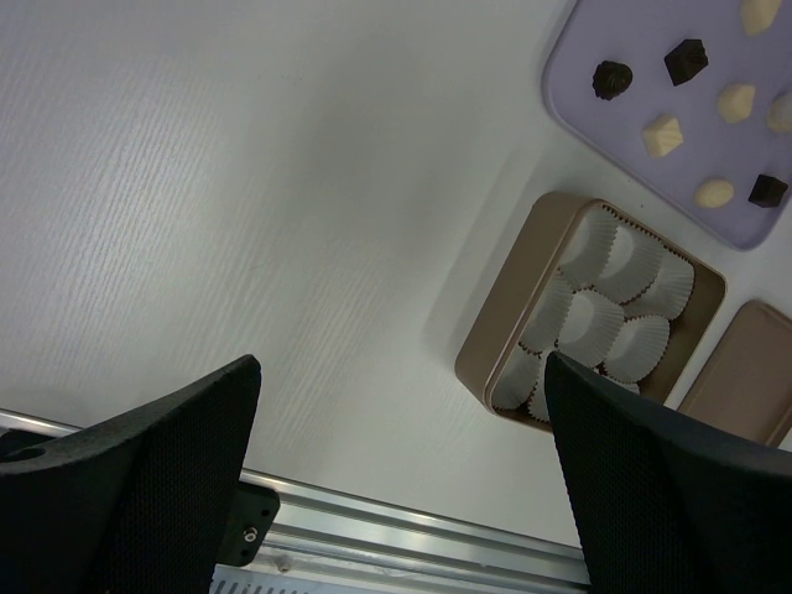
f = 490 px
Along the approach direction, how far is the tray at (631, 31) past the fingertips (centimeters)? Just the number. 32.5
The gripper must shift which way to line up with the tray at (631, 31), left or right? right
